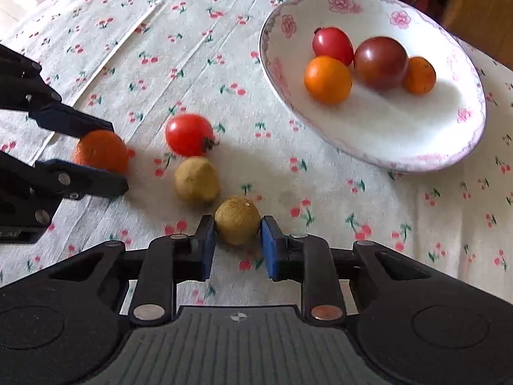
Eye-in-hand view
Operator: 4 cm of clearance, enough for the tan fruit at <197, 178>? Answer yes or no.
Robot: Yes
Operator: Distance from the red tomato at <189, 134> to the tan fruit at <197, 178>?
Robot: About 3.0 cm
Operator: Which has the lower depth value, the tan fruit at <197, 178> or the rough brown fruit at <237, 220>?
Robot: The rough brown fruit
